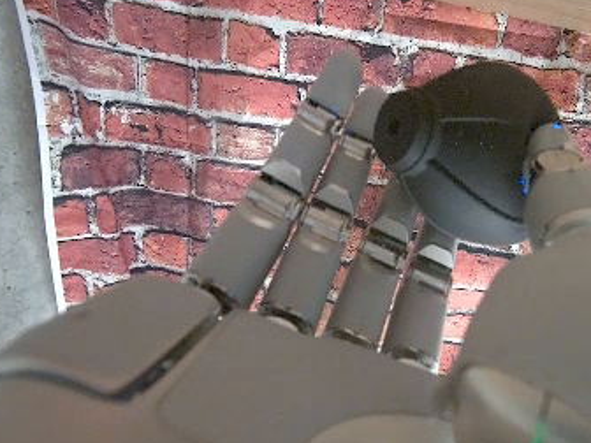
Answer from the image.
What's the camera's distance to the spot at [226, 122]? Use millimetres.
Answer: 686
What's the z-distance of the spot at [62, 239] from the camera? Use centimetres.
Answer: 65.4
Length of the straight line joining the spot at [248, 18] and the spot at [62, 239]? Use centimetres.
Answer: 40.9
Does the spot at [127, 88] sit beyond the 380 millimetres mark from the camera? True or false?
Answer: True
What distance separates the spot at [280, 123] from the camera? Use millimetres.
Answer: 671
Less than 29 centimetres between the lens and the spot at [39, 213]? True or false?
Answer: False
